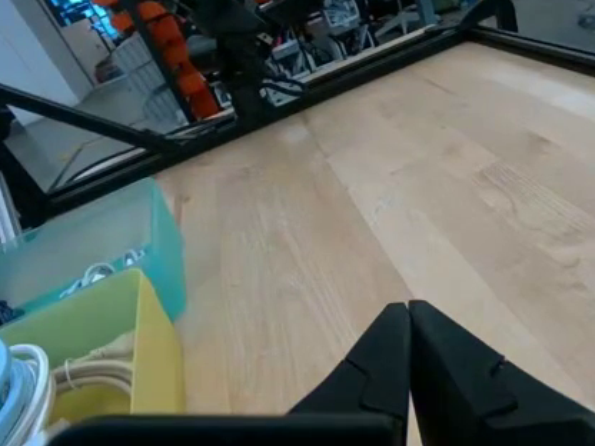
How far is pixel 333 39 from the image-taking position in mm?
2314

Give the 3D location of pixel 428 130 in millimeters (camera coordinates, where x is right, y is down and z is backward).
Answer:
(150, -105, -516)

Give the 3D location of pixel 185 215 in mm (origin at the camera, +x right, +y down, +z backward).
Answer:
(-132, -9, -577)

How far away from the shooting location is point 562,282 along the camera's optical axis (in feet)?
0.881

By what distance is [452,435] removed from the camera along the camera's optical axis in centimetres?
6.6

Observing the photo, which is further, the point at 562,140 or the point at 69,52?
the point at 69,52

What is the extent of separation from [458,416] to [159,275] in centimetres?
34.7

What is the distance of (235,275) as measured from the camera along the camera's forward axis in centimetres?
42.7

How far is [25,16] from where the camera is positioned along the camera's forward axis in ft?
16.738

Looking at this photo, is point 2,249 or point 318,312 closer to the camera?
point 318,312

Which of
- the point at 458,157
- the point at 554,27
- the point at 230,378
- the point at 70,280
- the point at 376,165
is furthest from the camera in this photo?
the point at 554,27

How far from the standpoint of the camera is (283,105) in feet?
2.420

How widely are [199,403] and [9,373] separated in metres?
0.109

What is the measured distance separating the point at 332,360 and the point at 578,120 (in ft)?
1.073

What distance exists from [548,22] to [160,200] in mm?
3704

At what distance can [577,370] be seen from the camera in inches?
8.67

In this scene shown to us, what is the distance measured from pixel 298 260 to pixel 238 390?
13.1cm

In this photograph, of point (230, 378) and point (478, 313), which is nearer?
point (478, 313)

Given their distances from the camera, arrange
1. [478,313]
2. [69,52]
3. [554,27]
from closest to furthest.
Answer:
[478,313] → [554,27] → [69,52]

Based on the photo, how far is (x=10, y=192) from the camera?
0.725 meters

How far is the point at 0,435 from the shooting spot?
22.8cm

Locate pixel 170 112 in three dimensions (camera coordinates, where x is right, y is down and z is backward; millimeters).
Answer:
(-746, -663, -2918)

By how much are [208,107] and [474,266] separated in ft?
8.609
